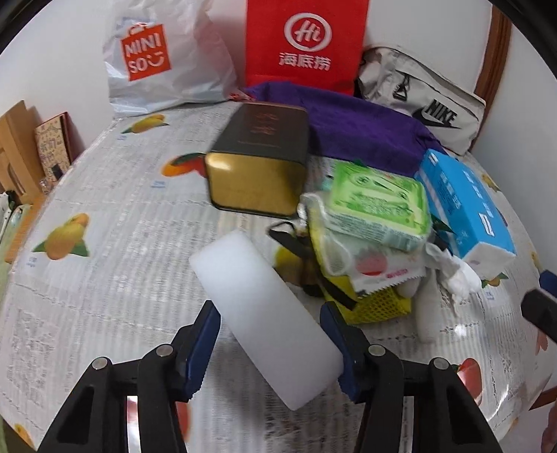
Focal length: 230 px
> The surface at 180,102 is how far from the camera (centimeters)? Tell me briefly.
34.3 centimeters.
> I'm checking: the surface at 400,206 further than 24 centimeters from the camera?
no
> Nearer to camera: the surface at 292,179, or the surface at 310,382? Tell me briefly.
The surface at 310,382.
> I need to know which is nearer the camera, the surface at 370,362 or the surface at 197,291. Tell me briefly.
The surface at 370,362 is the nearer one.
